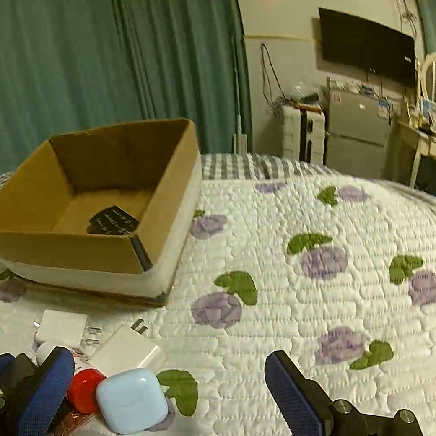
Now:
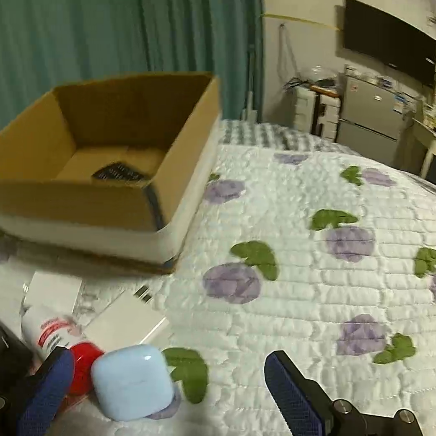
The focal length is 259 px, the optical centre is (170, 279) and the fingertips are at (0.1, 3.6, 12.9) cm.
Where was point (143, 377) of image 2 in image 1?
[141, 396]
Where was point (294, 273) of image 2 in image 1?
[271, 296]
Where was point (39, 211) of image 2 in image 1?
[45, 259]
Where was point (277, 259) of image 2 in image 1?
[256, 285]
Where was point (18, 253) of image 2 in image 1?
[27, 293]
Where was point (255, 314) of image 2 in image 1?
[237, 336]
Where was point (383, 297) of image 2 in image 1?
[359, 308]
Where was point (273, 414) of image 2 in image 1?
[256, 421]
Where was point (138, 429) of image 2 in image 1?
out of view
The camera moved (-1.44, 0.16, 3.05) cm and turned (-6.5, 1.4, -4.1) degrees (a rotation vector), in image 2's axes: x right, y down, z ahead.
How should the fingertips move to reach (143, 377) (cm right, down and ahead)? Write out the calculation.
In image 1: (141, 396)
Lens distortion: too large to triangulate
Depth: about 14.6 cm
Right of the camera: about -1.6 cm
Down from the camera: about 5.9 cm
From the fingertips = (right, down, depth) - fingertips = (-1.6, 5.9, 14.6) - (0.1, 3.6, 12.9) = (-1.7, 2.3, 1.7) cm
Would the fingertips close on that exact spot? no
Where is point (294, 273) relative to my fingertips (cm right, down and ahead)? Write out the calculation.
In image 1: (271, 296)
Lens distortion: too large to triangulate
Depth: about 19.3 cm
Right of the camera: about 10.0 cm
Down from the camera: about -0.4 cm
From the fingertips = (right, down, depth) - fingertips = (10.0, -0.4, 19.3) - (0.1, 3.6, 12.9) = (9.9, -4.0, 6.4) cm
Would the fingertips close on that exact spot? no
